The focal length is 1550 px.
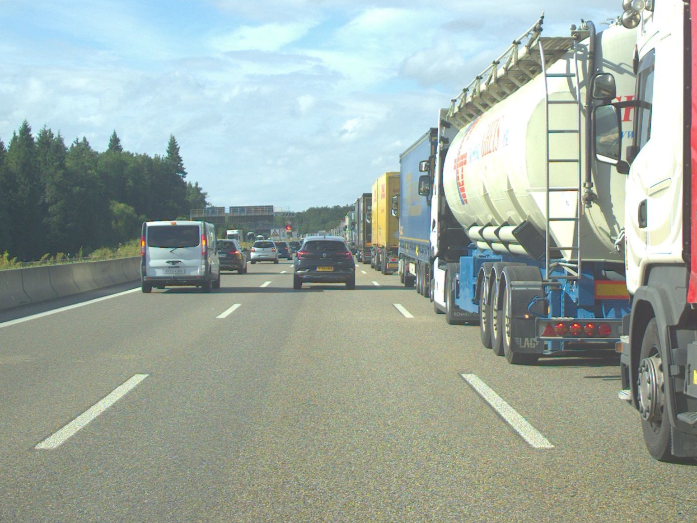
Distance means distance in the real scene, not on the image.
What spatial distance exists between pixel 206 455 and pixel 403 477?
1660 millimetres

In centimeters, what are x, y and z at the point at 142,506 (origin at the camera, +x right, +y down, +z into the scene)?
(-116, 137, 872)

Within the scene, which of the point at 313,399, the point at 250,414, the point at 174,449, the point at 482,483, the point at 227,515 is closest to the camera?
the point at 227,515

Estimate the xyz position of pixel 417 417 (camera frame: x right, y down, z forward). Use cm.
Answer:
(58, 130, 1306)

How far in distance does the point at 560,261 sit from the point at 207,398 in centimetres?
609

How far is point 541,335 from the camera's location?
17.7 metres

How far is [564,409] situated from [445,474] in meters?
4.06

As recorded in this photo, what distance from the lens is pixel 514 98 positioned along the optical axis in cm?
2182

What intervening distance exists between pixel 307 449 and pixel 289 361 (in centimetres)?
788

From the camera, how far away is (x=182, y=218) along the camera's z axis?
41.1m

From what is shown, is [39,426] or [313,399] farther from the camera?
[313,399]

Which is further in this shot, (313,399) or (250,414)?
(313,399)

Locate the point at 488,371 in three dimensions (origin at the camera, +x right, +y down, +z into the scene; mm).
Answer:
(1588, 1238, 17482)

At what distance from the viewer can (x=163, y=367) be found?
17989mm

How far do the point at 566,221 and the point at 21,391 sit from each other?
18.9 ft

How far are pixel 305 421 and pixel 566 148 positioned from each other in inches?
197

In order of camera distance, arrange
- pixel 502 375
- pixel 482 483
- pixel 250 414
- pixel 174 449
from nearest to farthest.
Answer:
1. pixel 482 483
2. pixel 174 449
3. pixel 250 414
4. pixel 502 375

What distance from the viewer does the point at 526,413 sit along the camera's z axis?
13.3 m

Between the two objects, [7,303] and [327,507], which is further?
[7,303]

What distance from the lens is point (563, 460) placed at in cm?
1069

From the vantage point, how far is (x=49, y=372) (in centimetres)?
1741

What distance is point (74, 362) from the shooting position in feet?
61.5

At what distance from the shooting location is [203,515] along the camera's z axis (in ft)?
27.9
